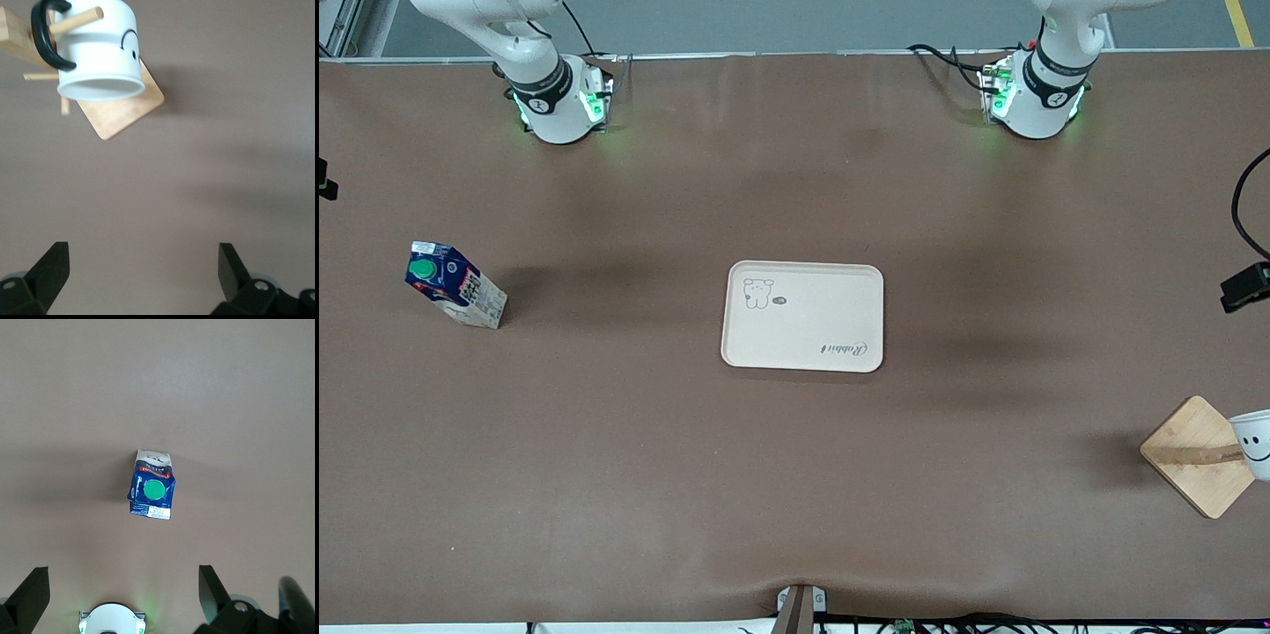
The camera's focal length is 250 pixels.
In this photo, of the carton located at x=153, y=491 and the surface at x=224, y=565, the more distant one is the surface at x=224, y=565.
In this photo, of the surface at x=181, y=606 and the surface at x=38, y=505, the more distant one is the surface at x=181, y=606.
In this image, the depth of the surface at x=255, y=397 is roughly 582 mm.
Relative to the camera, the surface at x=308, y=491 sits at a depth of 650 mm.
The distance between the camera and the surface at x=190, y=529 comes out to 656 mm.
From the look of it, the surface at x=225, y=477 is 626 mm from the camera.
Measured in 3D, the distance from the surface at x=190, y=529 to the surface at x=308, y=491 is 306 mm.
